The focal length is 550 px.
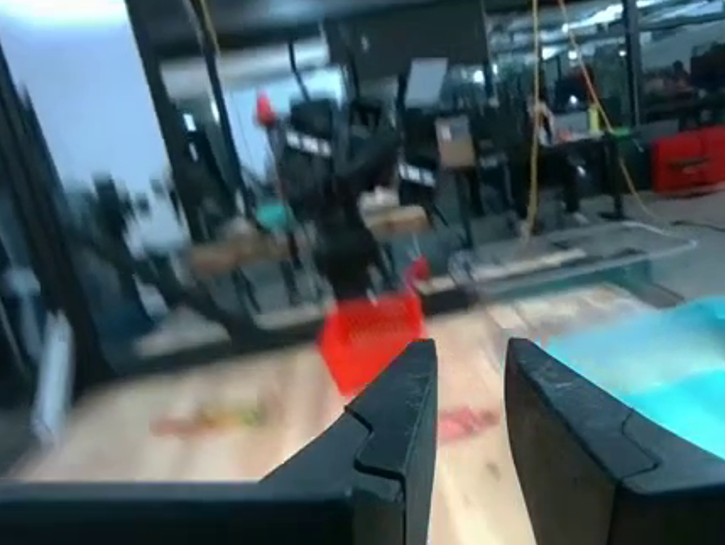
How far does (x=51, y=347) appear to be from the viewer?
702 millimetres

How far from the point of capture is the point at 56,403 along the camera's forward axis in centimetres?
67.1

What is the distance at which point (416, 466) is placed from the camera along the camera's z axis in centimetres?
6.6

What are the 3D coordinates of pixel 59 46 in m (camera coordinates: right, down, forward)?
(-1.505, -1.134, 2.938)

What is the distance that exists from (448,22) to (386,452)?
3985mm

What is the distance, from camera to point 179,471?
0.472 metres

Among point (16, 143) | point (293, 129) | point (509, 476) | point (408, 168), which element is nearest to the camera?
point (509, 476)

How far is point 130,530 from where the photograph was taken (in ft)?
0.115

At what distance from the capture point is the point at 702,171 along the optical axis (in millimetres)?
3977

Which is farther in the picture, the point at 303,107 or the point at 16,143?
the point at 16,143

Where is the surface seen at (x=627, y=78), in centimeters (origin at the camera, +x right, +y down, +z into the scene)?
(197.1, -144.2, 385.4)

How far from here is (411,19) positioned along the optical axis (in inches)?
142.02

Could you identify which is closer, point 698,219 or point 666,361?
point 666,361

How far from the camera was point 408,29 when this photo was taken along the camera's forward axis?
3618 mm

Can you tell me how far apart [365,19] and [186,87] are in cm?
122.1

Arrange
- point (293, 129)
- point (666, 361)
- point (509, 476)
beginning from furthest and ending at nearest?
1. point (293, 129)
2. point (666, 361)
3. point (509, 476)

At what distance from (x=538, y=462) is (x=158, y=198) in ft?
9.201

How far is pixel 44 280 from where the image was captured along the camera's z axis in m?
0.721

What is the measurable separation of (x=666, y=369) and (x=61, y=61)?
3.265 meters

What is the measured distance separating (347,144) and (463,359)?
247 mm

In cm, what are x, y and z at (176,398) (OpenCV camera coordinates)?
(-20.0, 13.7, 62.3)

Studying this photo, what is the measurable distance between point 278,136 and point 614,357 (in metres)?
0.379

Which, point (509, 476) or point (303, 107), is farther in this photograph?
point (303, 107)
